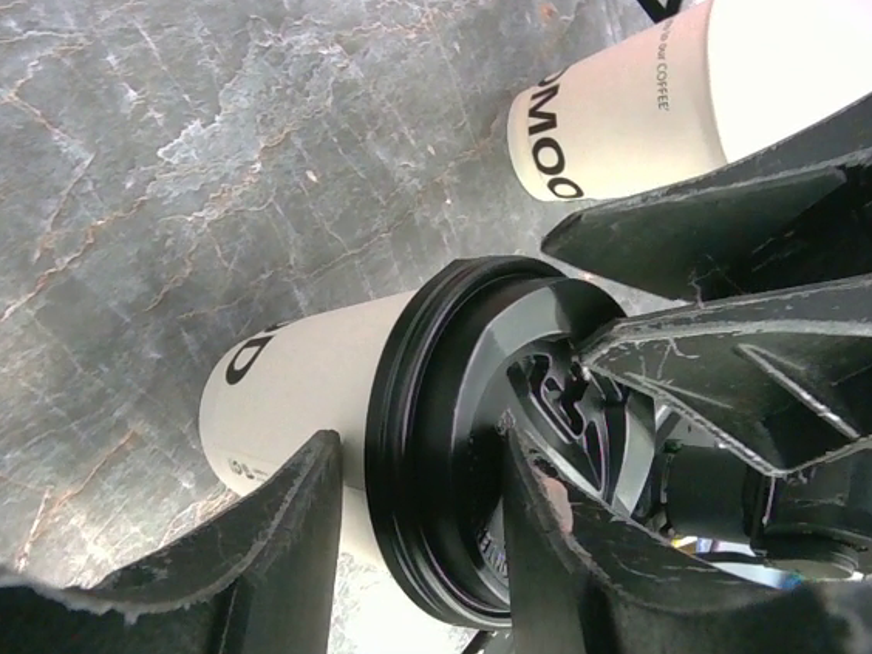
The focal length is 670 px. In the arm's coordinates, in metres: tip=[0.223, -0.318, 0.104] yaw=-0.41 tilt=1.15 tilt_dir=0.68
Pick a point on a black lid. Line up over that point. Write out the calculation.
Black lid: pixel (478, 362)
Where the gripper would land: (206, 435)
Offset right in the image ≈ -0.004 m
Offset up in the image ≈ 0.018 m
Image right, in the arm's axes = (cos(yaw), sin(yaw)) = (cos(-0.41), sin(-0.41)) = (0.917, -0.399)
Image up, in the arm's axes = (-sin(yaw), cos(yaw)) = (0.399, 0.917)
Move = offset right × image right + offset up × image up = -0.004 × (0.917, -0.399) + 0.018 × (0.399, 0.917) = (0.004, 0.018) m
New position = tip + move = (0.223, -0.318) + (0.004, 0.018) = (0.227, -0.300) m
Length of the move = √(0.004² + 0.018²) = 0.018 m
Lined up before moving (within 0.02 m)? 0.018 < 0.02, so yes
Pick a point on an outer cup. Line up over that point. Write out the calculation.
Outer cup: pixel (611, 126)
Where the gripper would land: (206, 435)
Offset right in the image ≈ 0.166 m
Offset up in the image ≈ 0.137 m
Image right, in the arm's axes = (cos(yaw), sin(yaw)) = (cos(-0.41), sin(-0.41)) = (0.917, -0.399)
Image up, in the arm's axes = (-sin(yaw), cos(yaw)) = (0.399, 0.917)
Move = offset right × image right + offset up × image up = 0.166 × (0.917, -0.399) + 0.137 × (0.399, 0.917) = (0.207, 0.059) m
New position = tip + move = (0.223, -0.318) + (0.207, 0.059) = (0.430, -0.259) m
Length of the move = √(0.207² + 0.059²) = 0.215 m
Lined up before moving (within 0.02 m)? 0.215 ≥ 0.02, so no
